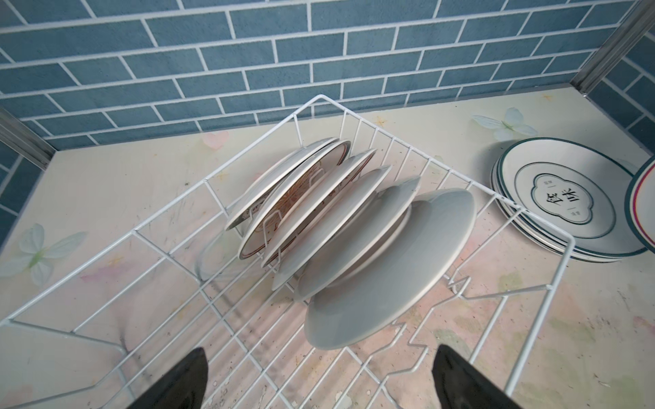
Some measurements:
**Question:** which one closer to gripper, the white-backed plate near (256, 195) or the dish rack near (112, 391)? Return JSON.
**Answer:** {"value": "white-backed plate"}

